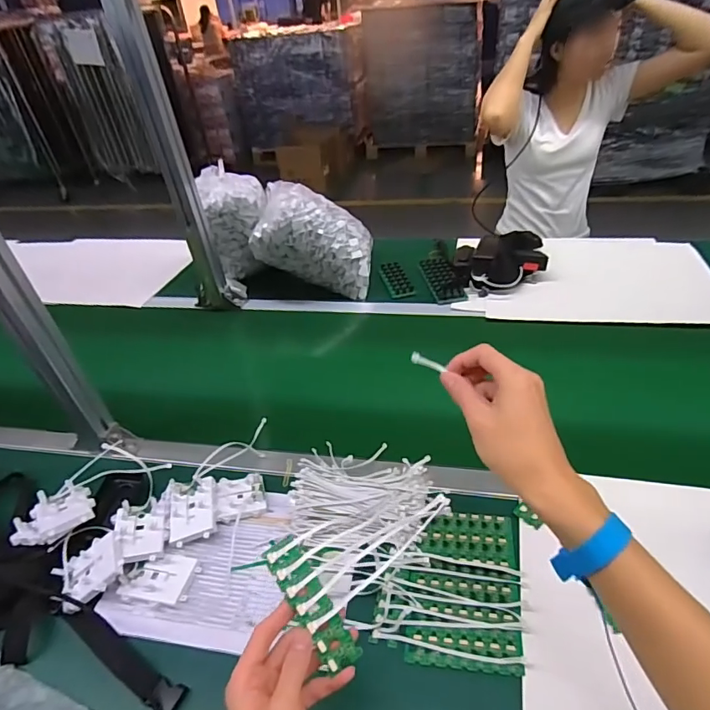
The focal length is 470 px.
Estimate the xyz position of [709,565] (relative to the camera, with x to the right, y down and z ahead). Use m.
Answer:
(0.431, 0.256, 0.548)

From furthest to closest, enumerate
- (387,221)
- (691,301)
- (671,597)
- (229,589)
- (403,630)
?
1. (387,221)
2. (691,301)
3. (229,589)
4. (403,630)
5. (671,597)

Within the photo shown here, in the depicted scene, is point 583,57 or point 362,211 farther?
point 362,211

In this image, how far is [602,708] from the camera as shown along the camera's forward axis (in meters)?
0.41

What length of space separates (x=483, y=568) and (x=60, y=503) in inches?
21.48

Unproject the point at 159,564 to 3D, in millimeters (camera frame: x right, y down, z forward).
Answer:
(-242, 260, 577)

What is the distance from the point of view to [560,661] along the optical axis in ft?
1.47

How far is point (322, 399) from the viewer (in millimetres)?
1225

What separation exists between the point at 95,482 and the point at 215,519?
192 mm

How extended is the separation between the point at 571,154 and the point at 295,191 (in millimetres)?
786

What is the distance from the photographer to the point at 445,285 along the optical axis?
1.05 m

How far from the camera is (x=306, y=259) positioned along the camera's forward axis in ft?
3.39

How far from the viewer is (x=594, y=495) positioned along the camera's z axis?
13.49 inches

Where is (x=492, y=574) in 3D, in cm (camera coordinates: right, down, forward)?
(16.1, 25.7, 53.2)

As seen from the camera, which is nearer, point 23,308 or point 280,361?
point 23,308

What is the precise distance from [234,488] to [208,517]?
0.185 feet

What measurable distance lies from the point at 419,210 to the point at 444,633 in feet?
6.84

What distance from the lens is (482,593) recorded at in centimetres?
51.7

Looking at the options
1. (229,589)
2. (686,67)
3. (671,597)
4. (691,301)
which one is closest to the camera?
(671,597)

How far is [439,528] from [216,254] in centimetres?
77.3

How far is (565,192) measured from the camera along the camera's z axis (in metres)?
1.37

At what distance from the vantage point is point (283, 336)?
1208mm

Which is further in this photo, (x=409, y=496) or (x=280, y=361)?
(x=280, y=361)
